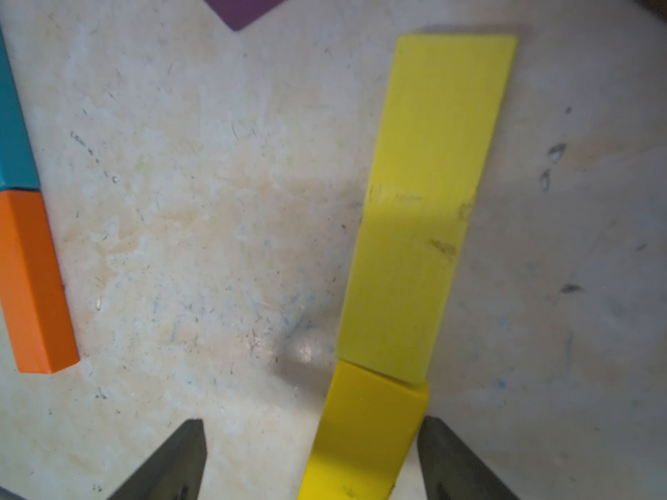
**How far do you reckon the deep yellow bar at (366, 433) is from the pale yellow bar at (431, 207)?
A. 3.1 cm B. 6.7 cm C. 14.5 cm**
B

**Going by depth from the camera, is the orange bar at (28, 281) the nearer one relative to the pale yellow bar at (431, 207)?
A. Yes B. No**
B

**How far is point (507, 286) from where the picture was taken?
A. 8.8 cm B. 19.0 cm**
A

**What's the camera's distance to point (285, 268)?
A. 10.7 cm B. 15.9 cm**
A

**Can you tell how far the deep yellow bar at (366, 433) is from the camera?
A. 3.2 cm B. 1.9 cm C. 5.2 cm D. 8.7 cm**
D

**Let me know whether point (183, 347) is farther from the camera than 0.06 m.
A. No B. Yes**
B

